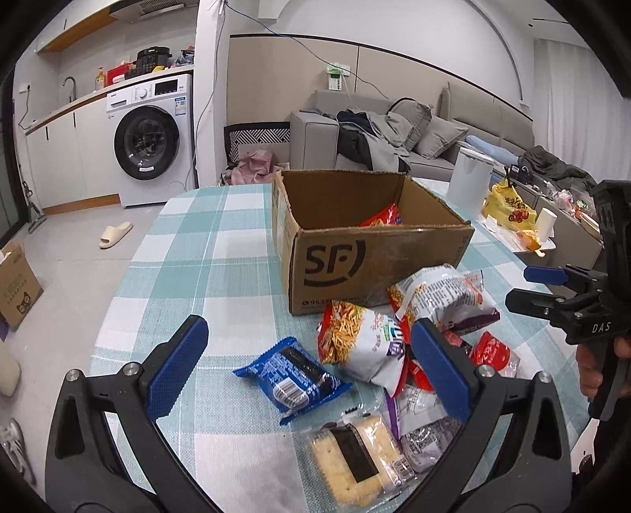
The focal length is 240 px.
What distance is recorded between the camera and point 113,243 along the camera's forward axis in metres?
1.02

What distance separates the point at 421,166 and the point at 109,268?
1.87 m

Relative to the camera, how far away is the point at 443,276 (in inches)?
7.42

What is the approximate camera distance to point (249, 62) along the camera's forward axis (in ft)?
4.76

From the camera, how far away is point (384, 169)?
1.26 metres

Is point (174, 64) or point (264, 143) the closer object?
point (174, 64)

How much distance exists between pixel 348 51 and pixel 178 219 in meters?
1.98

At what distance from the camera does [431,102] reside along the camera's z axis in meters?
1.80

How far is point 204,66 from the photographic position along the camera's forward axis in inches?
40.05

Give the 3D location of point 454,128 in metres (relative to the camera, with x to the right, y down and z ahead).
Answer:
(1.102, -0.897, 1.433)

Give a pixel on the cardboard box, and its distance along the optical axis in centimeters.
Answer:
[375, 261], 21.9 centimeters

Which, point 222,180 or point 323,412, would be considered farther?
point 222,180

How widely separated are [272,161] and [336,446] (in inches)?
78.81

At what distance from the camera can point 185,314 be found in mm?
231

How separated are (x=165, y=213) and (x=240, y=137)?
1.60 meters

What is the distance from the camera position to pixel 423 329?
0.10 metres

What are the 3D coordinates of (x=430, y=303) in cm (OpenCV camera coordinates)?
(9.8, 4.5, 17.6)
